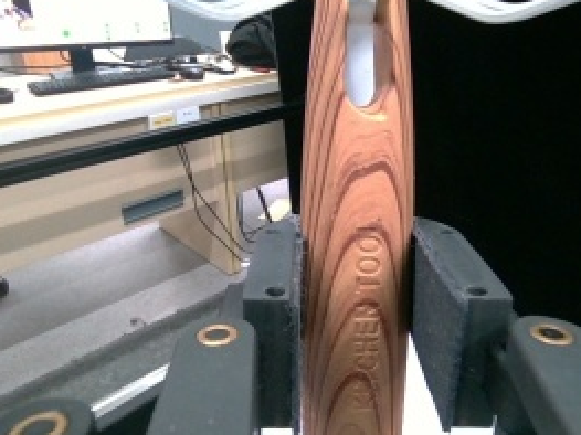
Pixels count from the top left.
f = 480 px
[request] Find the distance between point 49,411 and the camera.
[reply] 6 cm
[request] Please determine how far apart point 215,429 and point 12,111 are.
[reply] 152 cm
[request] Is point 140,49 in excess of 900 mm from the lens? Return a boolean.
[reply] true
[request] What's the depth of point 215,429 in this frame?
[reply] 5 cm
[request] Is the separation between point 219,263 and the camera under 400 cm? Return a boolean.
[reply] true
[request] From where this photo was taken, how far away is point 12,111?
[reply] 134 cm
